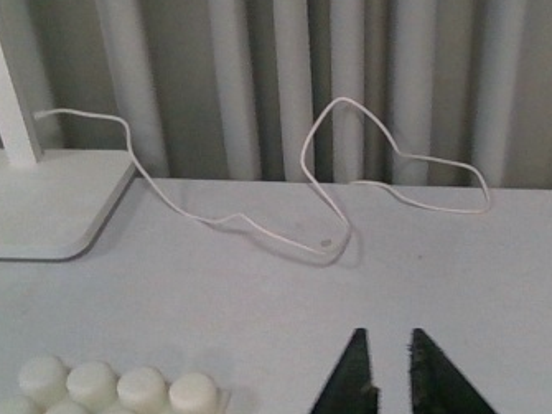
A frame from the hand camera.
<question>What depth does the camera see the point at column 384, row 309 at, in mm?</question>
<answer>The point at column 384, row 309 sits about 454 millimetres away.</answer>
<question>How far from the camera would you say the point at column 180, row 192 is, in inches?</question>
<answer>Looks like 23.6 inches.</answer>
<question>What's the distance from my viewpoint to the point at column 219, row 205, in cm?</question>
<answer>Estimated at 57.7 centimetres.</answer>
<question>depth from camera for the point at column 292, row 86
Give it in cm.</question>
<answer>It's 57.3 centimetres away.</answer>
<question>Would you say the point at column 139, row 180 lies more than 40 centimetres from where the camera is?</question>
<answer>Yes.</answer>
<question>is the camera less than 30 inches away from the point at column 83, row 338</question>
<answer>Yes.</answer>
